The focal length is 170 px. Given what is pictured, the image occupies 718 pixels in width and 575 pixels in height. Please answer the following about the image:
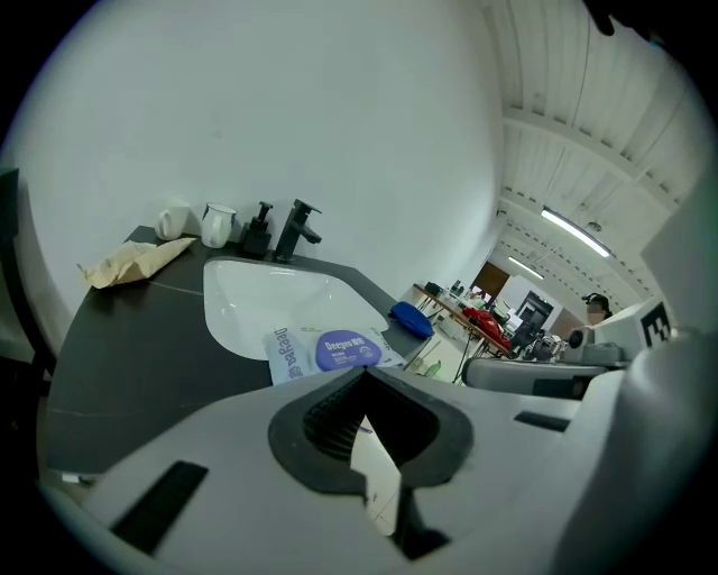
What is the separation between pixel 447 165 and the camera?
85.7 cm

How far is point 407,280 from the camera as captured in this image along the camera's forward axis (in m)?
1.413

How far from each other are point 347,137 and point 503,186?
11.666 feet

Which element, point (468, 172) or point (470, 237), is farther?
point (470, 237)

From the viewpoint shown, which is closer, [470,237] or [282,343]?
[282,343]

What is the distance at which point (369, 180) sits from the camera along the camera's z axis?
0.588m

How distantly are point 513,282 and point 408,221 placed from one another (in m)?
5.528

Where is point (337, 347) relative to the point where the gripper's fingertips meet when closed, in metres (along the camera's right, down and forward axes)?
(-0.041, 0.034, 0.120)

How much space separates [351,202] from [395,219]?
1.046 ft

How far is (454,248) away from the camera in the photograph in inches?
75.98

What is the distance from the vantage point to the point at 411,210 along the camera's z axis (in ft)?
2.899

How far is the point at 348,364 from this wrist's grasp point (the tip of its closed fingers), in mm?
118

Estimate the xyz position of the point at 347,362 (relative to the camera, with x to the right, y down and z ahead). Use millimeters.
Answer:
(-18, 103, 216)

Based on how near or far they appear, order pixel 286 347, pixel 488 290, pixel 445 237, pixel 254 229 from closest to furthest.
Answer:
pixel 286 347 < pixel 254 229 < pixel 445 237 < pixel 488 290

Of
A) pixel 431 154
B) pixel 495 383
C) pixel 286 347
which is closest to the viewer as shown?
pixel 495 383

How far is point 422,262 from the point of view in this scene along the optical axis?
4.648 feet

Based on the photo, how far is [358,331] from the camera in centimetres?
29.2

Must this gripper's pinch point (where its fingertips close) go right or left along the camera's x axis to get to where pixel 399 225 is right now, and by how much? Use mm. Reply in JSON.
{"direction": "right", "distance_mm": 210}

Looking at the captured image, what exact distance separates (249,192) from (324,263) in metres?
0.374

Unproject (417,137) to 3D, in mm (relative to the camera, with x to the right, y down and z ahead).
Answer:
(257, -667, 595)

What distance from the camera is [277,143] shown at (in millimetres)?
329

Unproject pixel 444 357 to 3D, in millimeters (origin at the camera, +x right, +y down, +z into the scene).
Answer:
(1327, 1132, 2394)

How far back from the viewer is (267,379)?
0.166 metres

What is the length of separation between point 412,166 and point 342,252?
0.527 metres

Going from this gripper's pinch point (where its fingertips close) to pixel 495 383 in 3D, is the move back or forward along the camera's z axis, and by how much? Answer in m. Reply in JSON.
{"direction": "back", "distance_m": 0.032}

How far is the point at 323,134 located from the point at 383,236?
550 mm

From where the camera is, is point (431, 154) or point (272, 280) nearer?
point (272, 280)
